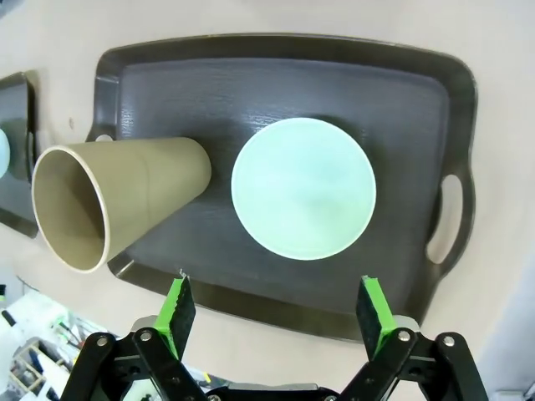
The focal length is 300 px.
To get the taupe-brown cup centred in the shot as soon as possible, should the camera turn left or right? Left
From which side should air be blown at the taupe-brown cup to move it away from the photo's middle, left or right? Right
